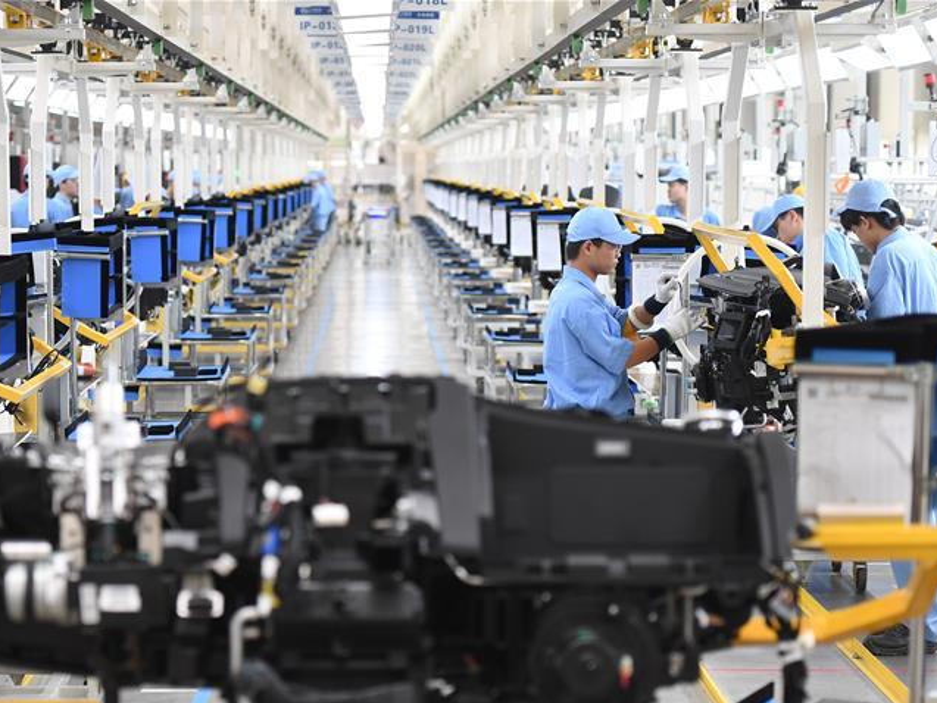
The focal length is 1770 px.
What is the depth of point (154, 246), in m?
10.047
